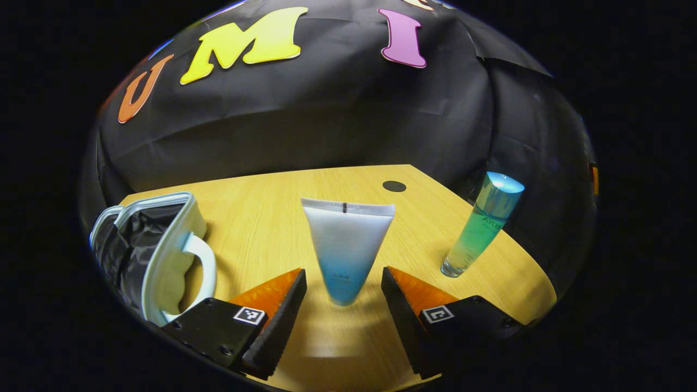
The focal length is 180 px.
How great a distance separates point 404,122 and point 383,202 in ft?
0.963

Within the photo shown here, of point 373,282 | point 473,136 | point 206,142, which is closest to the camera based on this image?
point 373,282

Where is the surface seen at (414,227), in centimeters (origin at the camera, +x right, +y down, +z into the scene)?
(10.5, 5.3, 25.5)

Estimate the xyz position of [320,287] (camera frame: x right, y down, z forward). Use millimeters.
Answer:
(-29, 111, 164)

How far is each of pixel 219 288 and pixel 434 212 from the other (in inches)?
14.50

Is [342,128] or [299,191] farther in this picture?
[342,128]

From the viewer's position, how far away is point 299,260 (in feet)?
0.630

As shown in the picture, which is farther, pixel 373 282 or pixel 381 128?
pixel 381 128

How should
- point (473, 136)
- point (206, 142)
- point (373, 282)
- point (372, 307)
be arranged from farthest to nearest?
point (473, 136) → point (206, 142) → point (373, 282) → point (372, 307)

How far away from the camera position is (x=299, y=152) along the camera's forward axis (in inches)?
16.20

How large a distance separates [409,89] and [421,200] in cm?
35.4

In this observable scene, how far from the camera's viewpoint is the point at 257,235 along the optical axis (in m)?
0.221

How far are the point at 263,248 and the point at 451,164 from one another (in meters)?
0.644

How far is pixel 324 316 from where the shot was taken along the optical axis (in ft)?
0.435

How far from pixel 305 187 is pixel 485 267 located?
373 millimetres

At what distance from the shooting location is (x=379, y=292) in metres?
0.161

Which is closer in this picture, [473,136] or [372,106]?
[372,106]

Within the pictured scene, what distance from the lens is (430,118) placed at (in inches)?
16.85

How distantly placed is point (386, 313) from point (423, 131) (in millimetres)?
519

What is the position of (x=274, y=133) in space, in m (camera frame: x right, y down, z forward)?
(-0.174, -0.177, 0.361)

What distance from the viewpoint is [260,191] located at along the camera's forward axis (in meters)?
0.329

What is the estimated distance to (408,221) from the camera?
0.879ft

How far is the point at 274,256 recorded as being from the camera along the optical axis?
193 millimetres
